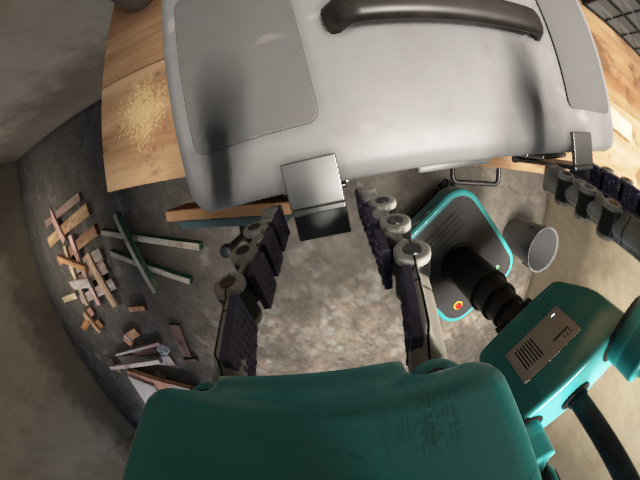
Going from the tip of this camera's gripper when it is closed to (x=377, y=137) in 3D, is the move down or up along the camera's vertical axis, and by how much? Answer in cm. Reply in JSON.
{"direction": "up", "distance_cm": 4.9}

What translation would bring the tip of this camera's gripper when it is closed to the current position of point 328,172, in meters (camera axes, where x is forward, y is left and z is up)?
(-0.015, -0.004, 0.028)

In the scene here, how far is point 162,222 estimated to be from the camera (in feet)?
4.03

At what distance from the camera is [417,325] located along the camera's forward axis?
6.3 cm

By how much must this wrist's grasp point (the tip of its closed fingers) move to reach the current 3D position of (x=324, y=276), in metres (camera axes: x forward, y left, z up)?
(1.126, -0.022, -0.197)

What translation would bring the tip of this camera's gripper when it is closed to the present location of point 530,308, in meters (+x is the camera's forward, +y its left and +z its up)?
(0.304, -0.528, -0.181)

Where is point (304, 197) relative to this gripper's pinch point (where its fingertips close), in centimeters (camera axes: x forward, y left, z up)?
(-1.0, 0.9, 1.5)

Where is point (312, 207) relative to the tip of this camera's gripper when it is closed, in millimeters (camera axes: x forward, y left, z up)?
(-8, 5, 9)

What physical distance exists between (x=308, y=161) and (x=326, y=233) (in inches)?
1.74

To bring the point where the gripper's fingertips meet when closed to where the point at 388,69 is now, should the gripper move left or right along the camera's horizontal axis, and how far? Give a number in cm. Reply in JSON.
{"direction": "right", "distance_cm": 3.9}

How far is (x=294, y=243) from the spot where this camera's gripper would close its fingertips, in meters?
1.08

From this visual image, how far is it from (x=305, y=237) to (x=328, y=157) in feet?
0.16

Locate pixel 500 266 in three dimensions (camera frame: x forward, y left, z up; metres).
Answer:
(0.952, -0.843, -0.124)

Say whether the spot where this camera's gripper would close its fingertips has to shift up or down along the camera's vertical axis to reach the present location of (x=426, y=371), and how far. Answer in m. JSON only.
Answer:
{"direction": "down", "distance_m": 0.040}

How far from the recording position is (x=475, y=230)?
0.91m

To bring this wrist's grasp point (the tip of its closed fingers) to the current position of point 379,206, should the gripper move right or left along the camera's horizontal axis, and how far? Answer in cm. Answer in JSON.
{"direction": "right", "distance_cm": 3.0}

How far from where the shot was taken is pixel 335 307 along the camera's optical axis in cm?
133.4

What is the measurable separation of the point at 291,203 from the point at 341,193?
0.03m

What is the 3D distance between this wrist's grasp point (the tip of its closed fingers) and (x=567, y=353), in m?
0.58

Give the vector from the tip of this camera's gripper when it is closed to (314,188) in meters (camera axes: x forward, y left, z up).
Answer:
(-0.012, 0.004, 0.020)
